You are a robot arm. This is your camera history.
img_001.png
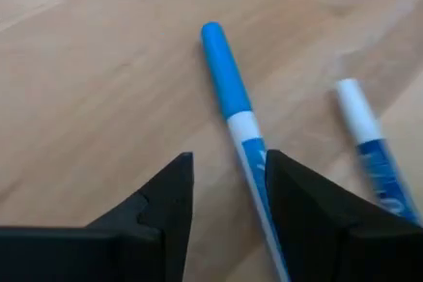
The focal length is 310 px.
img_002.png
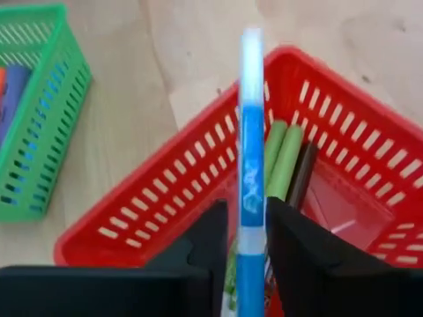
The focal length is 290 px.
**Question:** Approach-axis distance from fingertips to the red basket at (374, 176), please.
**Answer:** around 3.5 cm

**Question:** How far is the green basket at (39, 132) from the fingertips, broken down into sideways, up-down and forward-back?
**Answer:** left by 12.0 cm / up by 1.1 cm / forward by 7.1 cm

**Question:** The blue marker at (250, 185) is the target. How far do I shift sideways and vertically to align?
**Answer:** right by 0.1 cm / up by 1.4 cm

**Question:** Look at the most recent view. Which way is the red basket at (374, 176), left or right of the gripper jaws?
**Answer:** right

